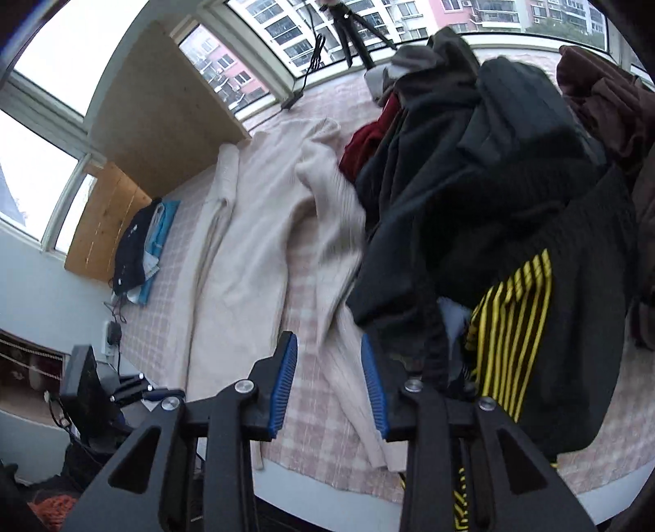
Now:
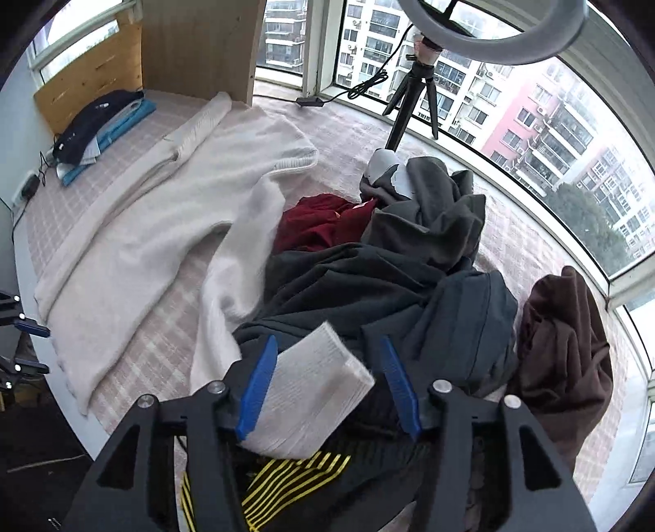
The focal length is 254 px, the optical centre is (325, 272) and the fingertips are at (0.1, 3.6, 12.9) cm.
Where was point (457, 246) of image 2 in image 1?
[465, 64]
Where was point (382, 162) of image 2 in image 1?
[375, 77]
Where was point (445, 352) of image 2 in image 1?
[526, 117]
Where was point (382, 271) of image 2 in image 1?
[435, 108]
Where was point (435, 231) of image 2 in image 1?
[440, 61]
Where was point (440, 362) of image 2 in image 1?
[530, 125]
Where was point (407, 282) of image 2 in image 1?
[460, 105]
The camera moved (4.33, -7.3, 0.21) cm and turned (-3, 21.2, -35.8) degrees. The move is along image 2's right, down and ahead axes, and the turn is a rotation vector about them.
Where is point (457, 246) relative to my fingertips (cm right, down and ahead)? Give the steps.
In image 1: (465, 64)
Lens distortion: too large to triangulate
Depth by eye ~ 15.4 cm
Right of the camera ~ 8.9 cm
Down from the camera ~ -1.7 cm
Offset = (right, down, depth) - fingertips = (8.9, -1.7, 15.4) - (0.1, 3.6, 12.9) = (8.8, -5.3, 2.5) cm
Between the fingers? no
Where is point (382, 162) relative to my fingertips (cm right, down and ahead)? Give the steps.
In image 1: (375, 77)
Lens distortion: too large to triangulate
Depth by eye ~ 24.5 cm
Right of the camera ~ 6.0 cm
Down from the camera ~ -11.6 cm
Offset = (right, down, depth) - fingertips = (6.0, -11.6, 24.5) - (0.1, 3.6, 12.9) = (5.9, -15.2, 11.6) cm
Between the fingers? no
